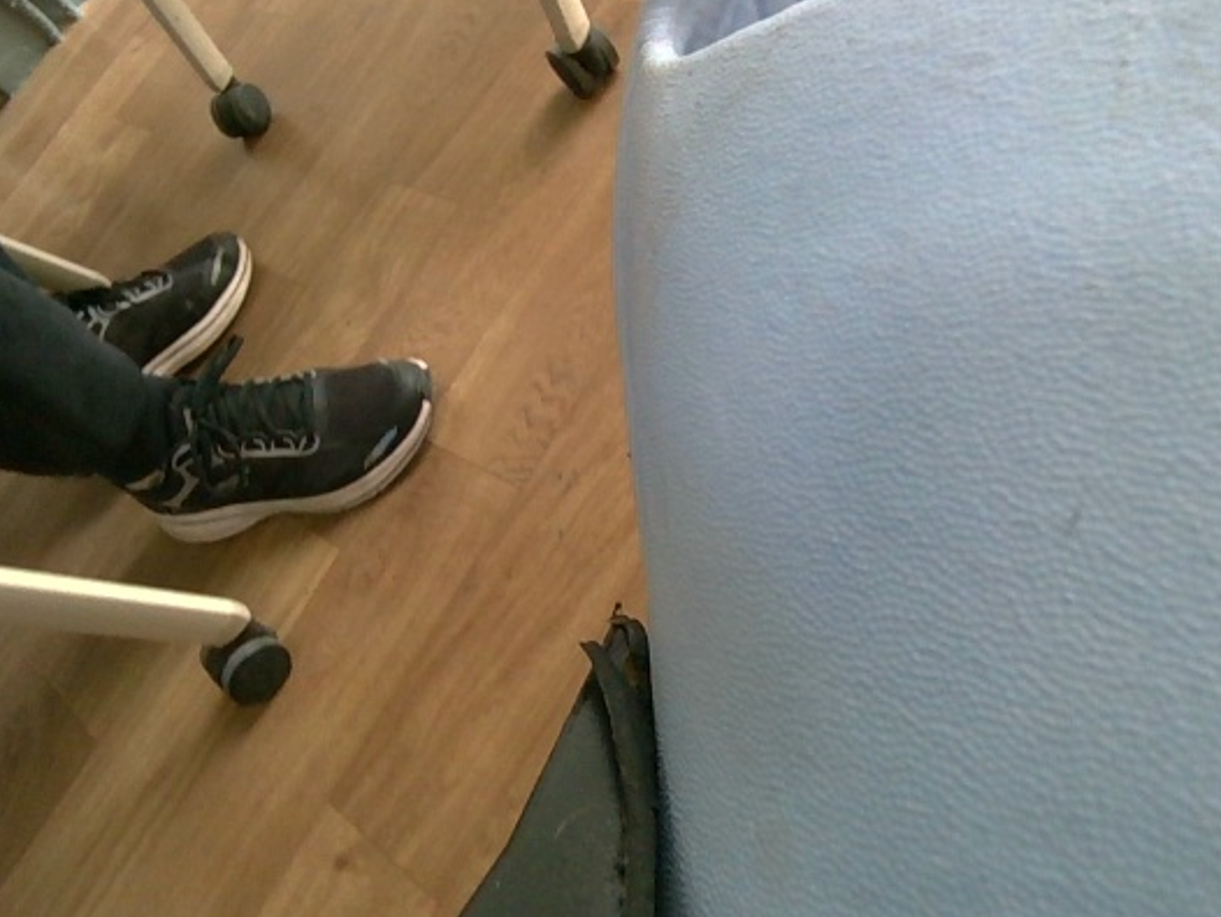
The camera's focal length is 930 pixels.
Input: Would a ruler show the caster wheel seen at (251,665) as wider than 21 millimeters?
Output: Yes.
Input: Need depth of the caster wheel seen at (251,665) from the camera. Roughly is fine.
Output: 64 centimeters.
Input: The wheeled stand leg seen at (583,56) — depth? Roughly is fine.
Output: 73 centimeters.
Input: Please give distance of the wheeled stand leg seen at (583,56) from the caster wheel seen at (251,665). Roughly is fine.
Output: 52 centimeters.
